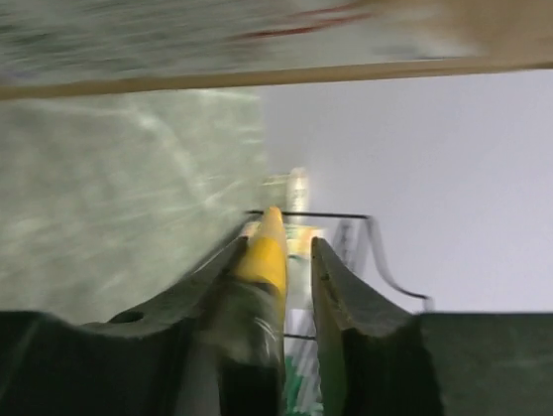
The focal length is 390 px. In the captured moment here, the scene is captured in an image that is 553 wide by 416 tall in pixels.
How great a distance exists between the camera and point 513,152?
515 millimetres

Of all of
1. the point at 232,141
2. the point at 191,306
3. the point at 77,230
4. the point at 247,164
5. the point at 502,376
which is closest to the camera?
the point at 502,376

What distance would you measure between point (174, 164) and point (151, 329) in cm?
31.8

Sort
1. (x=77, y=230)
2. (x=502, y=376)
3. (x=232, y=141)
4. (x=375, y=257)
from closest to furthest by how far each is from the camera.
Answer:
(x=502, y=376) < (x=77, y=230) < (x=232, y=141) < (x=375, y=257)

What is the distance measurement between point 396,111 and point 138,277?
1.327ft

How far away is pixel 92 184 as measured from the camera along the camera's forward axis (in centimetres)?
26.9

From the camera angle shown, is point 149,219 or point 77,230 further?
point 149,219

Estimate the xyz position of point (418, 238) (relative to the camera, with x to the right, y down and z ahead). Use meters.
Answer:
(0.225, 0.049, 0.610)

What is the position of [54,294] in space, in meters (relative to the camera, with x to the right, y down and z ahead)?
(-0.134, 0.052, 0.241)

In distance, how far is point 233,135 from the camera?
1.639 feet

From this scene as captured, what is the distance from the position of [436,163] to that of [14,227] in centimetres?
51.0

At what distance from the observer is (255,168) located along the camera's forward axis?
0.58 metres

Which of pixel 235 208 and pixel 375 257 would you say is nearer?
pixel 235 208

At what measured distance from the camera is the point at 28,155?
0.22 m

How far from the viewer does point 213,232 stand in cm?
44.9

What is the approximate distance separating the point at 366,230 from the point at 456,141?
0.20m

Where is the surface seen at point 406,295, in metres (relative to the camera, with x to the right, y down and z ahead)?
(0.220, 0.147, 0.653)

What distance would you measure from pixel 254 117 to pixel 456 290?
42.3cm

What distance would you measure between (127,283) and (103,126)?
0.391 ft

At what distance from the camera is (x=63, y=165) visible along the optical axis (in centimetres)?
24.6

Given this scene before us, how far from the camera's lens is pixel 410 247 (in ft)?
2.03

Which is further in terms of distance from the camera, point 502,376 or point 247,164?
point 247,164

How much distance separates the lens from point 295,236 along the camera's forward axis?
18.11 inches
